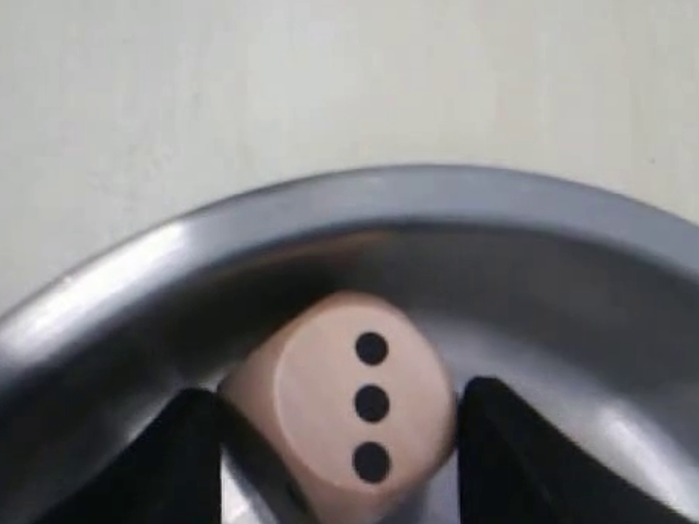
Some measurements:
Question: Let me know the depth of the die.
Answer: 11.1 centimetres

Question: Can you tell how far the steel bowl is from the camera?
Answer: 12.9 centimetres

Question: How wide must the gripper open to fit around the die?
Answer: 2.9 centimetres

